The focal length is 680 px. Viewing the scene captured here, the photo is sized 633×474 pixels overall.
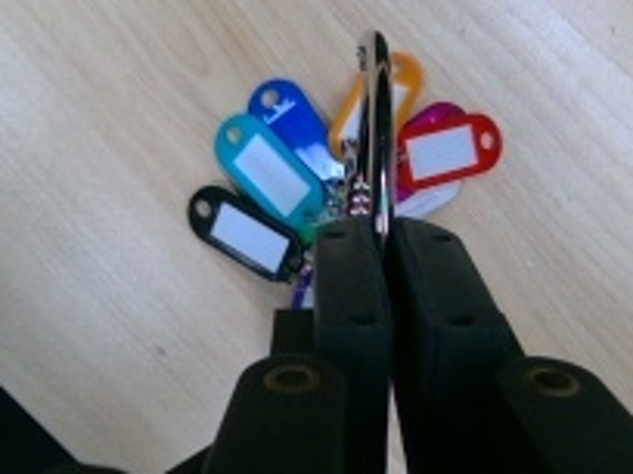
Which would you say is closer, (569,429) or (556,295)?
(569,429)

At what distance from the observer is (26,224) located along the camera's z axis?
0.24 metres

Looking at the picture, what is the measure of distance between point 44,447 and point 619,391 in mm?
228

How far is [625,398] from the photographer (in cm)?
26.6

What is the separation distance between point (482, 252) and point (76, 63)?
0.16m

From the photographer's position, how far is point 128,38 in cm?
23.6

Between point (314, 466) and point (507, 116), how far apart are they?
0.689ft

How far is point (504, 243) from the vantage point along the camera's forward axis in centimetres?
25.4

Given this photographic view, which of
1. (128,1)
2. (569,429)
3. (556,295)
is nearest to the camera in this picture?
(569,429)

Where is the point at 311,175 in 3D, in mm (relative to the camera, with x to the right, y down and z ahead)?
(-1, -22, 238)

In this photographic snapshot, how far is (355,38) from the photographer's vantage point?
0.24 m

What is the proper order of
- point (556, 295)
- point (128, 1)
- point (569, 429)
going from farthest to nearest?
point (556, 295) → point (128, 1) → point (569, 429)

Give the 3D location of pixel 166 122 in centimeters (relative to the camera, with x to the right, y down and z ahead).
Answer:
(-5.3, -4.1, 24.1)

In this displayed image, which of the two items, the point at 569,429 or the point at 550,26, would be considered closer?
the point at 569,429

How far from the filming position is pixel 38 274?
0.25 m

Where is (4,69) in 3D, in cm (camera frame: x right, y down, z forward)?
(-10.8, -5.8, 23.5)

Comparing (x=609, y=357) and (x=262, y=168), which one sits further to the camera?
(x=609, y=357)

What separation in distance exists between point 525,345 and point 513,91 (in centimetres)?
9.7

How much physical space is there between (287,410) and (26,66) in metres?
0.21

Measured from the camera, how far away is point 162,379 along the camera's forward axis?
254 millimetres

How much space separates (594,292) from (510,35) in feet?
0.34

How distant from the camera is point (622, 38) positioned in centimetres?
24.6

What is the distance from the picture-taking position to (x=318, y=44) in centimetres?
24.0
